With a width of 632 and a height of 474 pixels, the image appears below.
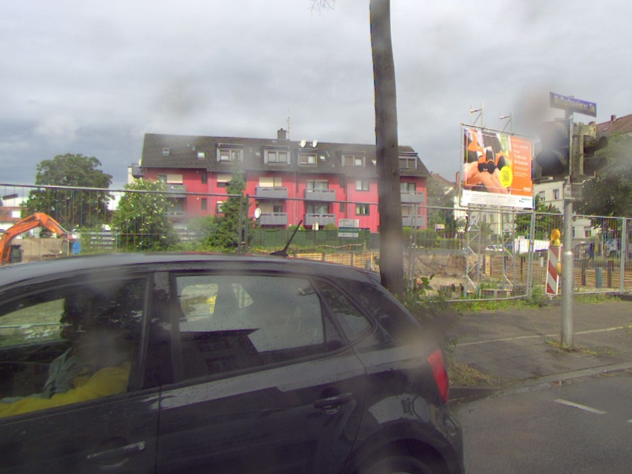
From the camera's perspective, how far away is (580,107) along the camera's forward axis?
788 centimetres

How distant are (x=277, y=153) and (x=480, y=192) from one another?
55.7 m

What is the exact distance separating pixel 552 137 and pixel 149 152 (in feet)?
190

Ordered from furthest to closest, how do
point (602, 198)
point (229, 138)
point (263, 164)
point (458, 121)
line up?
point (229, 138)
point (263, 164)
point (602, 198)
point (458, 121)

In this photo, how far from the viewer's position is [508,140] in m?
15.7

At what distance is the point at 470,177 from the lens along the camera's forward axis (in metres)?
14.9

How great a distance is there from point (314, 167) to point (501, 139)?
49769mm

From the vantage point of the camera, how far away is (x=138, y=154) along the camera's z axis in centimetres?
6296

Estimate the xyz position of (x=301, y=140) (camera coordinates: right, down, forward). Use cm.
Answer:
(-186, -1164, 6923)

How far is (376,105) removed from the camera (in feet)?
20.5

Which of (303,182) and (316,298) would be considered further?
(303,182)

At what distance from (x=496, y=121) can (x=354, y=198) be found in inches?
325

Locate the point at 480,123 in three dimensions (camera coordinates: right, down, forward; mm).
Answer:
(4441, -2976, 15073)

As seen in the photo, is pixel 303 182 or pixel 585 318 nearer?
pixel 585 318

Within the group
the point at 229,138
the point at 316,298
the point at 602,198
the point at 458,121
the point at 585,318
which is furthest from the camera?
the point at 229,138

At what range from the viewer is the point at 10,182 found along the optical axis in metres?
7.05

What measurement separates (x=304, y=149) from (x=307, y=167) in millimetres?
2291

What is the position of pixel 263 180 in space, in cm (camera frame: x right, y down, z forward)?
(-611, -618, 6331)

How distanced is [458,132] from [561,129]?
23.7 ft

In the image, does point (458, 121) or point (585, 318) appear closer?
point (585, 318)

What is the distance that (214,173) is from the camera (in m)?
61.0

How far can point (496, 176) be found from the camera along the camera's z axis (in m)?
15.4

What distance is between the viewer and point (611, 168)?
4449 centimetres
